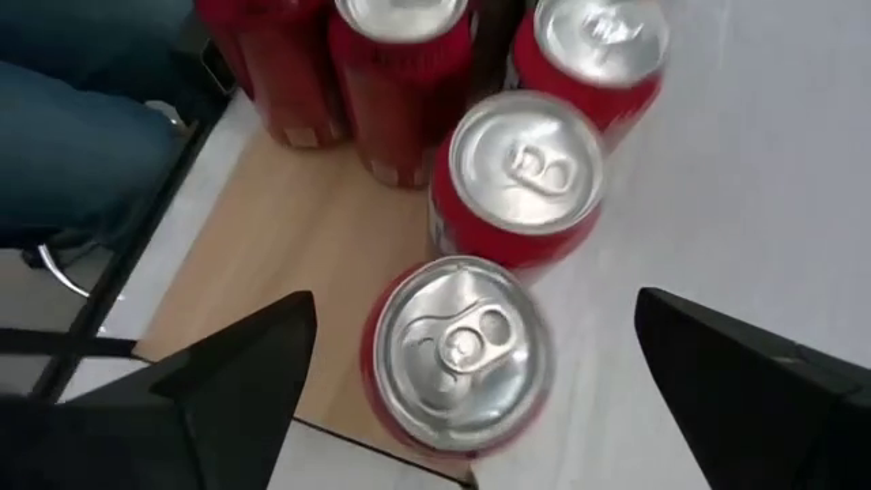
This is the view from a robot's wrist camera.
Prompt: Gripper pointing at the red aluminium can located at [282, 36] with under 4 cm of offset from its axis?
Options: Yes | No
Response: No

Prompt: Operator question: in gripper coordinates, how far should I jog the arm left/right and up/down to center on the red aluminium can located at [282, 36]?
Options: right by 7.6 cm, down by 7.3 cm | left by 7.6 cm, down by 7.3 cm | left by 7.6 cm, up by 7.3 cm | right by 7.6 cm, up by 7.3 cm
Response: left by 7.6 cm, up by 7.3 cm

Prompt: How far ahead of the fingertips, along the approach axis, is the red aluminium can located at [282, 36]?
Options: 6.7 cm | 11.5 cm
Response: 11.5 cm

